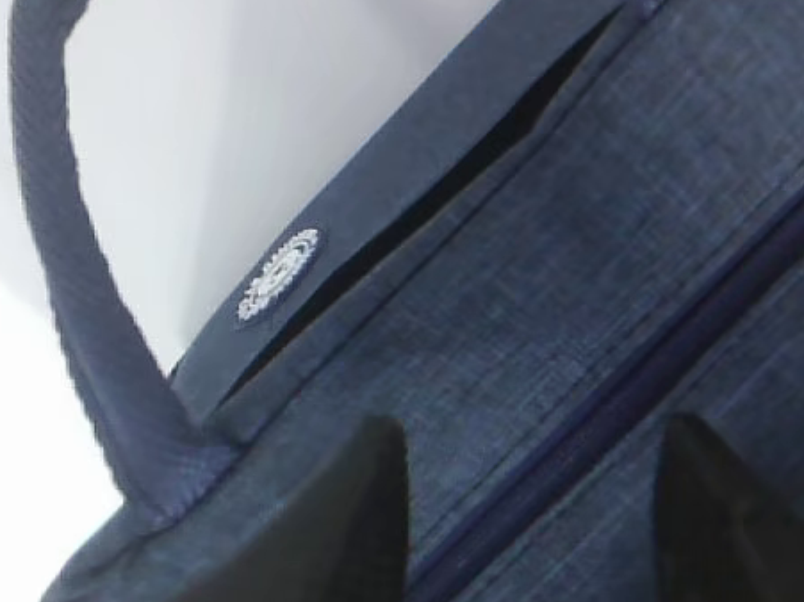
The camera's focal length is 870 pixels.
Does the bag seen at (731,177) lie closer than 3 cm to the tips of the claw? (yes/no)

No

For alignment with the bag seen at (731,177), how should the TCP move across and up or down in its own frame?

Right: 3.6 cm / up: 3.1 cm

